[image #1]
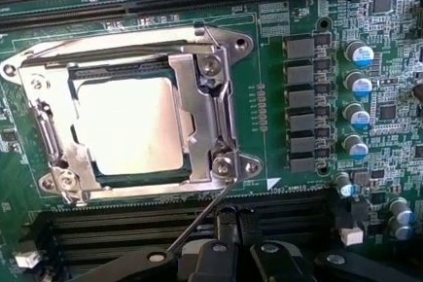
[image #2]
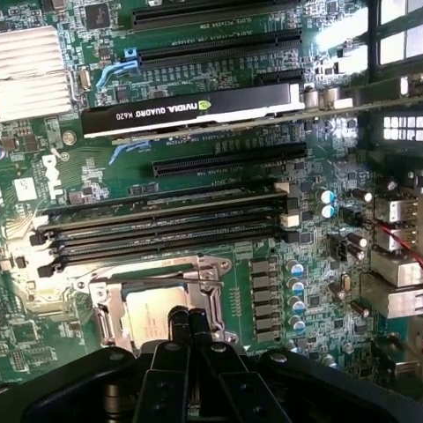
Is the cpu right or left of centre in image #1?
left
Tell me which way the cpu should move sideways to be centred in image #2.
right
